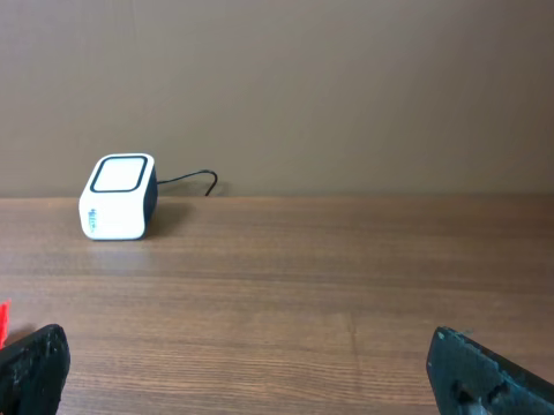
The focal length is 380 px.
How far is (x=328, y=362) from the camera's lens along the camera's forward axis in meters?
0.323

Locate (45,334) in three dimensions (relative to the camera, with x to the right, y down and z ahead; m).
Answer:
(-0.053, 0.029, 0.082)

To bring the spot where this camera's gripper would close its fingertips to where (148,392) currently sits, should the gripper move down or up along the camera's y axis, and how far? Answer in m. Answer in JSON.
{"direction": "down", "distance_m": 0.114}

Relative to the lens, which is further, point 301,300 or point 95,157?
point 95,157

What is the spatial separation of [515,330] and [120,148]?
59.0 cm

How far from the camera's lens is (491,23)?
0.531 m

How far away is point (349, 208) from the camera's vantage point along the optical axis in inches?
23.47

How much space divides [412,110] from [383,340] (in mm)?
375

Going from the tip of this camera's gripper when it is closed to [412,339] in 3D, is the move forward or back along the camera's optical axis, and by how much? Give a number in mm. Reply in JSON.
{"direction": "forward", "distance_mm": 254}

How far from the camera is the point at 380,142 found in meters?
0.610

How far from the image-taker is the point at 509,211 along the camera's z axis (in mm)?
585

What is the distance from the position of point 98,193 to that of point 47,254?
10.4 cm

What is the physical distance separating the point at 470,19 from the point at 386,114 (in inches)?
6.39

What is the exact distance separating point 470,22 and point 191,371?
56.3 centimetres

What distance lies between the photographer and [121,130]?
60.4 cm

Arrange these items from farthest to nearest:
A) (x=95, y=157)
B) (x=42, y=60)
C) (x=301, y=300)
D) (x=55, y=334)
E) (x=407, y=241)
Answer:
(x=95, y=157)
(x=42, y=60)
(x=407, y=241)
(x=301, y=300)
(x=55, y=334)

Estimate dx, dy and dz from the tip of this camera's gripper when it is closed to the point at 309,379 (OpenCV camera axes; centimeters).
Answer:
(3.4, 10.6, 21.3)

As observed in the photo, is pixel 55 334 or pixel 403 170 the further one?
pixel 403 170

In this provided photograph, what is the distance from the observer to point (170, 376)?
0.307 m

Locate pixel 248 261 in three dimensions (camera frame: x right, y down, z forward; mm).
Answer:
(-36, 66, 463)

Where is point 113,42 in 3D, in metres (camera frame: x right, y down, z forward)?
(-0.246, -0.249, 0.542)

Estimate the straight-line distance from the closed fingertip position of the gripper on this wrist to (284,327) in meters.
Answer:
0.279

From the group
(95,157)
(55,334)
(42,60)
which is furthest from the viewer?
(95,157)

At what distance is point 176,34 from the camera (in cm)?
53.8

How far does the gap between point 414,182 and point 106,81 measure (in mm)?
525

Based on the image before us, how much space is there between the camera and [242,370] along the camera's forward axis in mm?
314

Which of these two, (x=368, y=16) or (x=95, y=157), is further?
(x=95, y=157)
